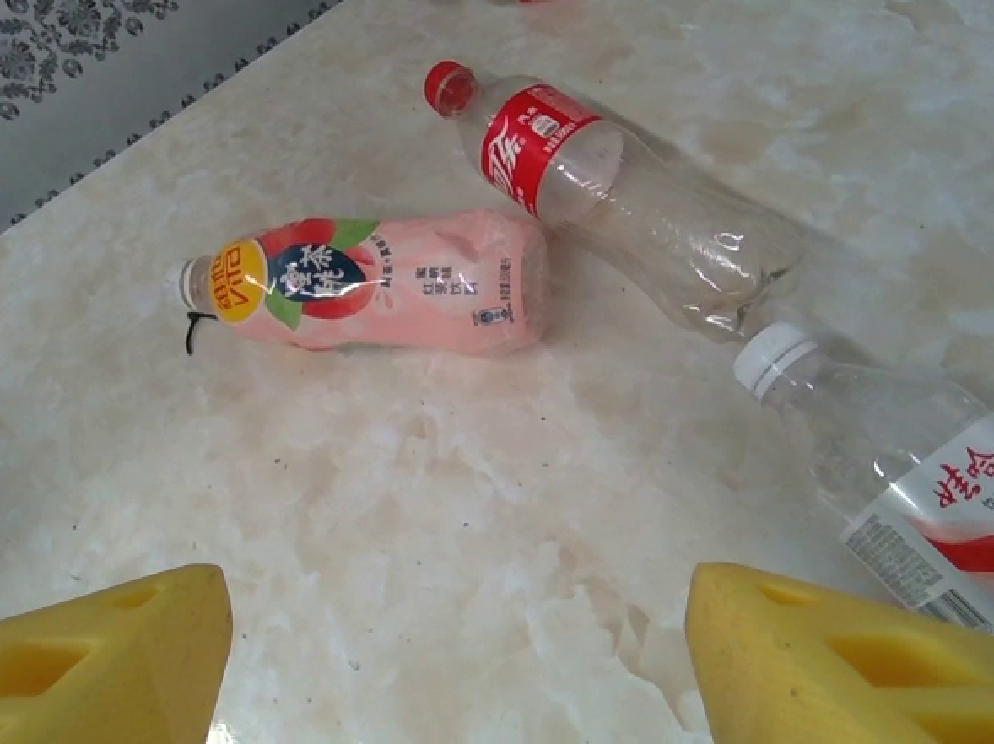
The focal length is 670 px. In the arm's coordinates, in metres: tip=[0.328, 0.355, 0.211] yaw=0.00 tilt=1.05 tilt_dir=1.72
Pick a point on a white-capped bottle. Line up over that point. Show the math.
White-capped bottle: at (875, 441)
Spot straight below the gripper: (586, 711)
Error right in the picture ≈ 0.111 m
Error up in the picture ≈ 0.073 m
Picture right, in the arm's axes = (cos(yaw), sin(yaw)) = (cos(0.00), sin(0.00)) = (1.000, 0.000)
Picture up, in the arm's axes = (-sin(yaw), cos(yaw)) = (0.000, 1.000)
Move = error right × picture right + error up × picture up = 0.111 × (1.000, 0.000) + 0.073 × (0.000, 1.000) = (0.111, 0.073) m
Goal = tip + move = (0.328, 0.355) + (0.111, 0.073) = (0.439, 0.428) m
Distance to move = √(0.111² + 0.073²) = 0.133 m
Lined up to begin with (within 0.02 m)? 0.133 ≥ 0.02, so no
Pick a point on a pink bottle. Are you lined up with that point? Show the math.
Pink bottle: at (370, 282)
Spot straight below the gripper: (586, 711)
Error right in the picture ≈ -0.075 m
Error up in the picture ≈ 0.176 m
Picture right, in the arm's axes = (cos(yaw), sin(yaw)) = (cos(0.00), sin(0.00)) = (1.000, 0.000)
Picture up, in the arm's axes = (-sin(yaw), cos(yaw)) = (0.000, 1.000)
Move = error right × picture right + error up × picture up = -0.075 × (1.000, 0.000) + 0.176 × (0.000, 1.000) = (-0.075, 0.176) m
Goal = tip + move = (0.328, 0.355) + (-0.075, 0.176) = (0.253, 0.531) m
Distance to move = √((-0.075)² + 0.176²) = 0.191 m
Lined up (within 0.02 m)? 0.191 ≥ 0.02, so no
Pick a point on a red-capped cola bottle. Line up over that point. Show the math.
Red-capped cola bottle: at (625, 189)
Spot straight below the gripper: (586, 711)
Error right in the picture ≈ 0.048 m
Error up in the picture ≈ 0.215 m
Picture right, in the arm's axes = (cos(yaw), sin(yaw)) = (cos(0.00), sin(0.00)) = (1.000, 0.000)
Picture up, in the arm's axes = (-sin(yaw), cos(yaw)) = (0.000, 1.000)
Move = error right × picture right + error up × picture up = 0.048 × (1.000, 0.000) + 0.215 × (0.000, 1.000) = (0.048, 0.215) m
Goal = tip + move = (0.328, 0.355) + (0.048, 0.215) = (0.376, 0.570) m
Distance to move = √(0.048² + 0.215²) = 0.220 m
Lined up to begin with (within 0.02 m)? 0.220 ≥ 0.02, so no
